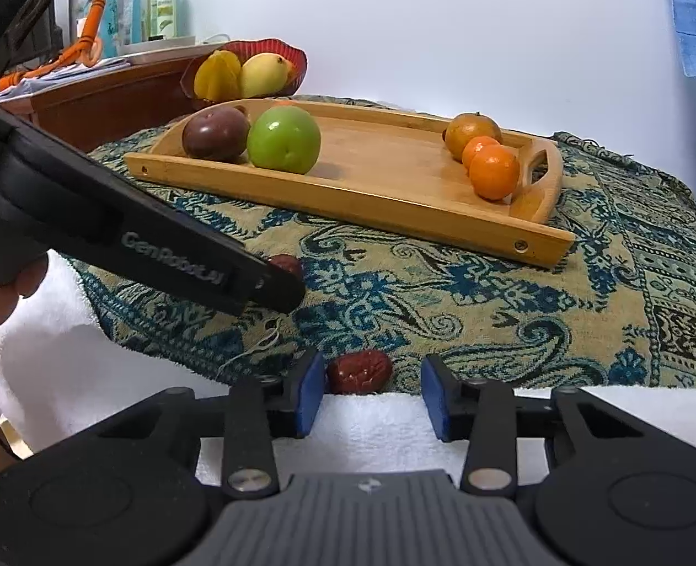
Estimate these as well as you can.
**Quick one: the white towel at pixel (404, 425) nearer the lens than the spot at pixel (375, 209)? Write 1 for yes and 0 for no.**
1

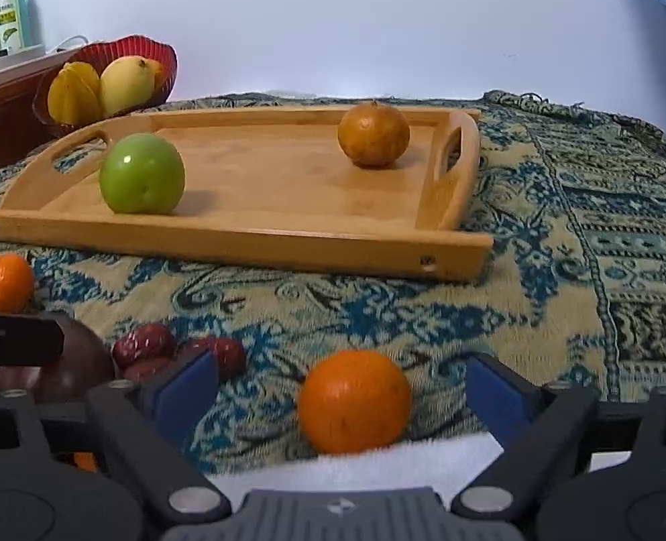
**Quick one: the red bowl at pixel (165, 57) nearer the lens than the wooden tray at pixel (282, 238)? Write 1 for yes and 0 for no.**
0

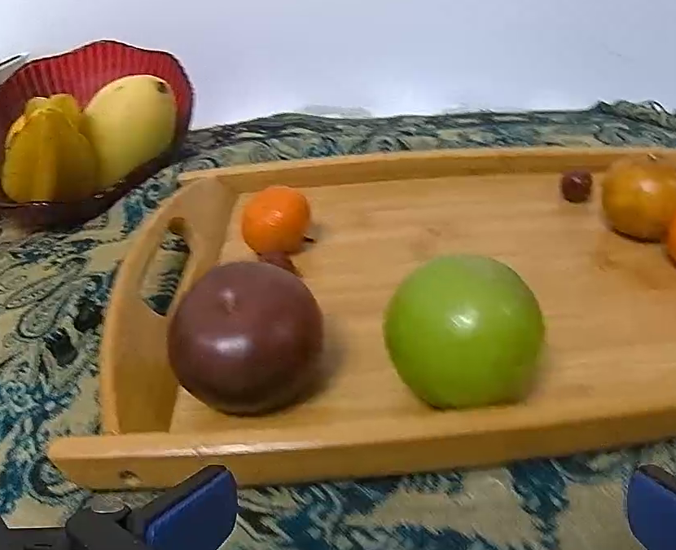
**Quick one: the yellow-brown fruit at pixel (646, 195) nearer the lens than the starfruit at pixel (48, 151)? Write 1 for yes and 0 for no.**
1

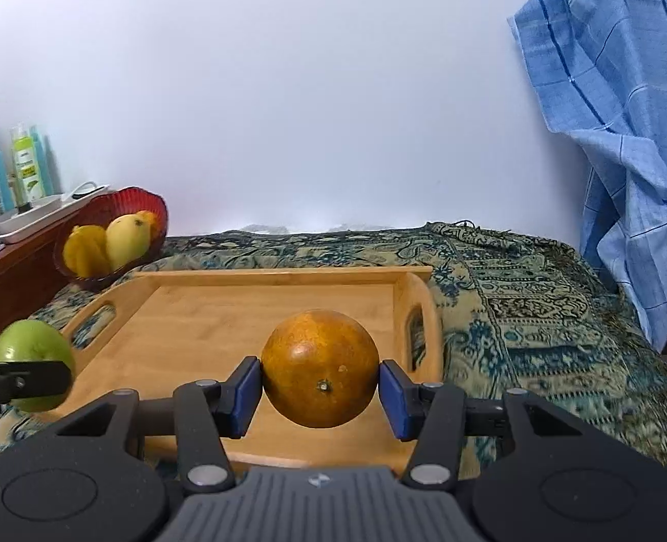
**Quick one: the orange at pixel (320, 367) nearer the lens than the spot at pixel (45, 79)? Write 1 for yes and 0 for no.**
1

